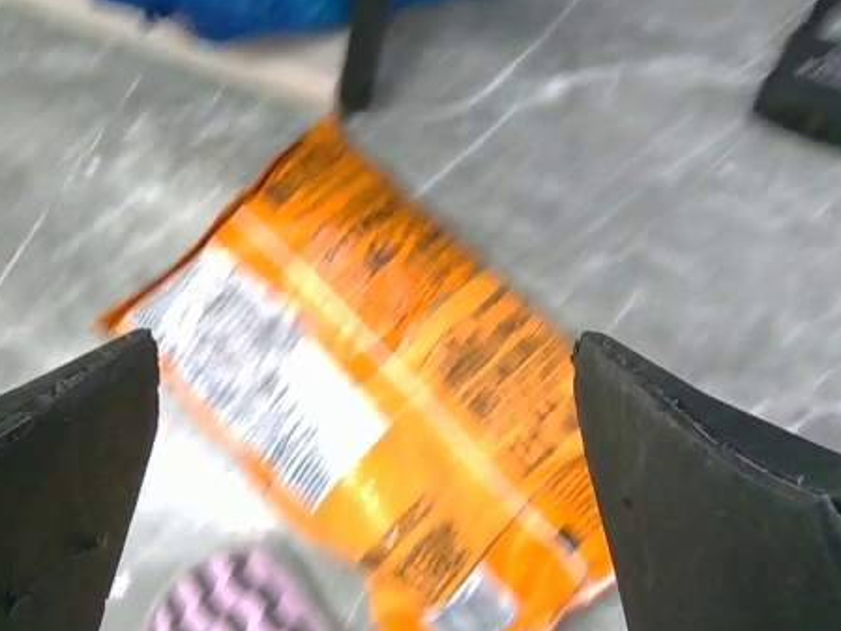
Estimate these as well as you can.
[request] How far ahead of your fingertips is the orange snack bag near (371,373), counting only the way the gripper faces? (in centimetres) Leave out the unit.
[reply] 10.7
